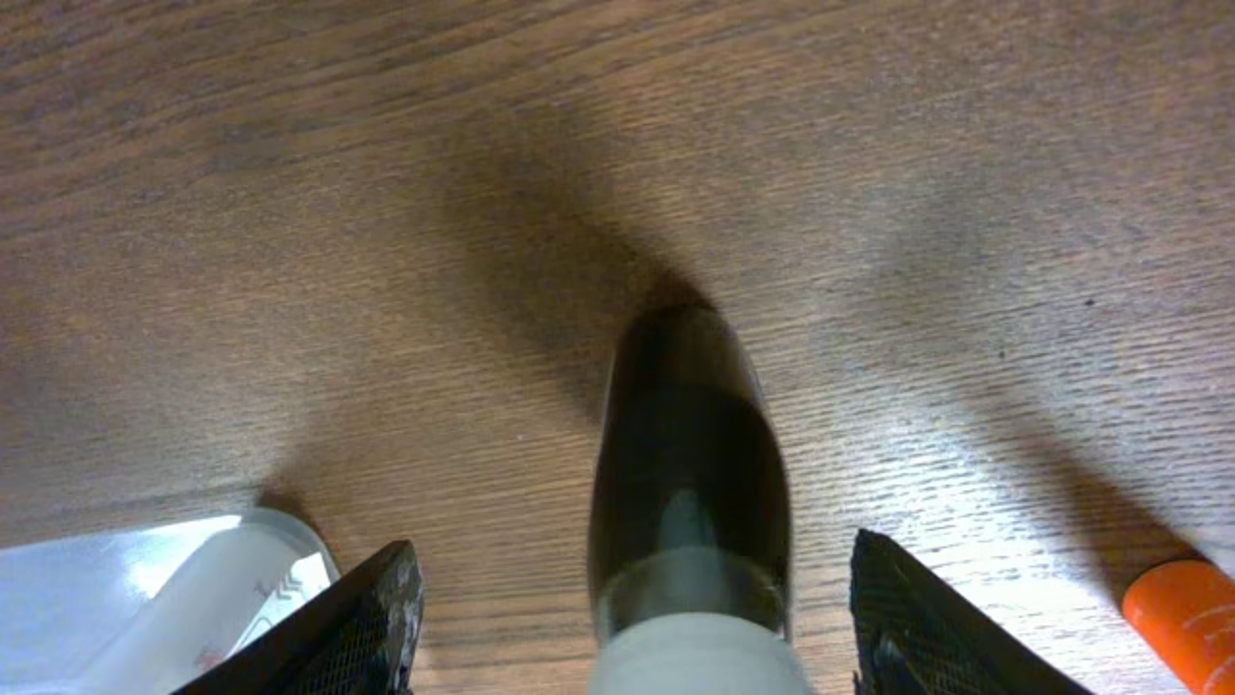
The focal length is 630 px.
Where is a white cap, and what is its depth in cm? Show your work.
Location: (687, 653)
Edge pixels: (601, 654), (794, 654)
Size in pixels = 794 − 601 = 193 px
Actual size ≈ 2.4 cm
Distance = focal length × actual size ÷ size in pixels = 630 × 2.4 ÷ 193 = 7.8 cm
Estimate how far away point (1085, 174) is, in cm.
13.8
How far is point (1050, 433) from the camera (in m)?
0.162
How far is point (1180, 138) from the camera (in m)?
0.134
